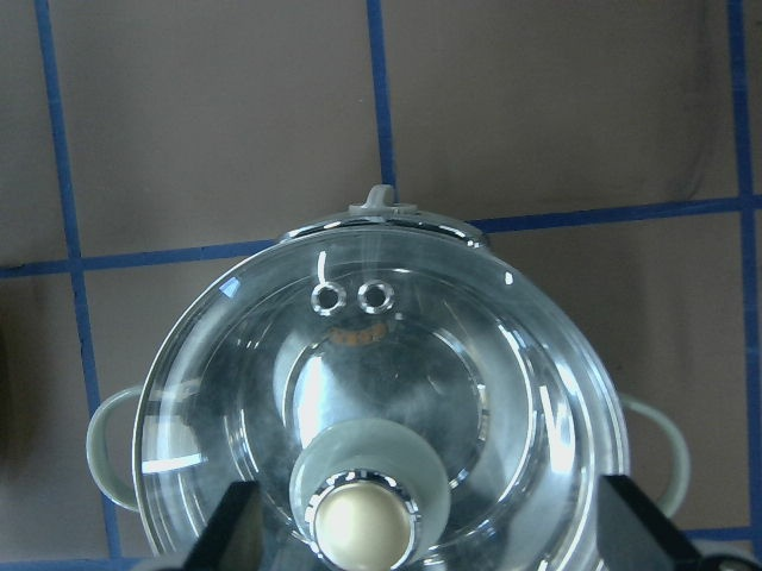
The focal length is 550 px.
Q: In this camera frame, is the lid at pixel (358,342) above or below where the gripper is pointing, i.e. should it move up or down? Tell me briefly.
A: Up, in its own frame.
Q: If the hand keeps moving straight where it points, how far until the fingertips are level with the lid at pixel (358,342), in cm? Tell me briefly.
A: About 13.3 centimetres along the axis.
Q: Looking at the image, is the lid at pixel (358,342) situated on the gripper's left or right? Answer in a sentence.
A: It's left for the lid at pixel (358,342).
